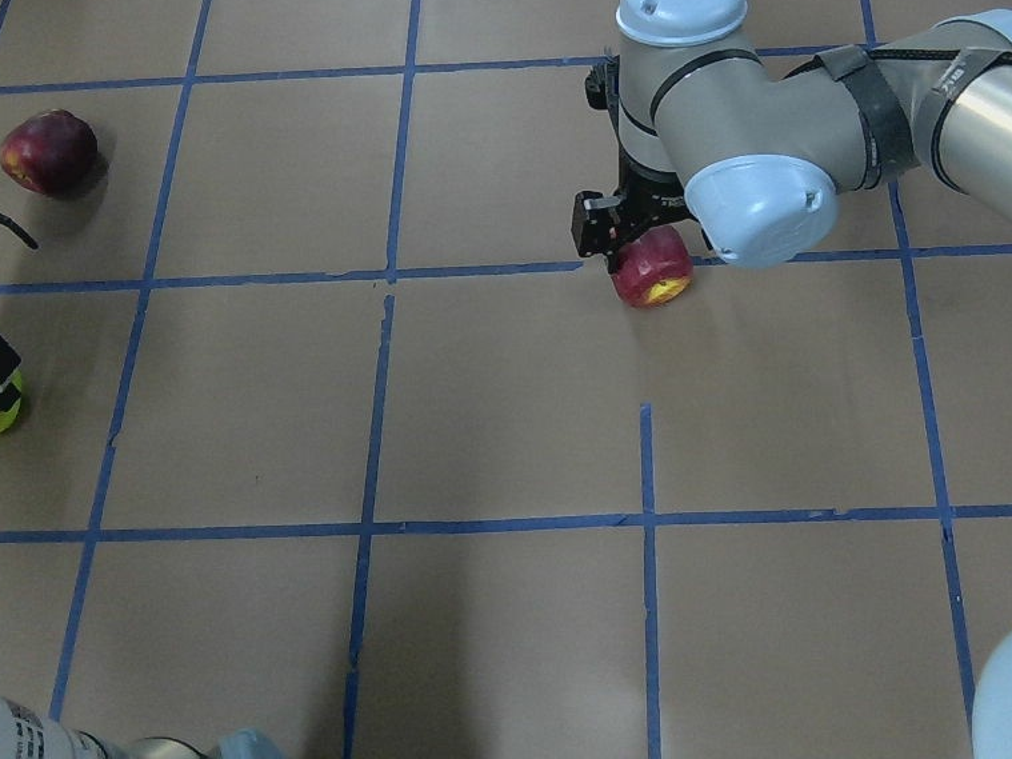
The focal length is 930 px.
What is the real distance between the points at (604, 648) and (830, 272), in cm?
38.7
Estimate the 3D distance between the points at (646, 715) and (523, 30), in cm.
68.0
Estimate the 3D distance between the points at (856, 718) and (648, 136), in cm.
47.0
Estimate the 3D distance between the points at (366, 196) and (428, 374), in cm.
20.5
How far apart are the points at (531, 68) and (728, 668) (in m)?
0.613
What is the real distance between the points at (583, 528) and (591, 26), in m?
0.528
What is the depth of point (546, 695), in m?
0.734
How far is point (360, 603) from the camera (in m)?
0.771
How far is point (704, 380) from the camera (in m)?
0.834
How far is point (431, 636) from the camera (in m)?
0.757
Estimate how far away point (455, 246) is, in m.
0.905
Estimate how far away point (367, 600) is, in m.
0.771
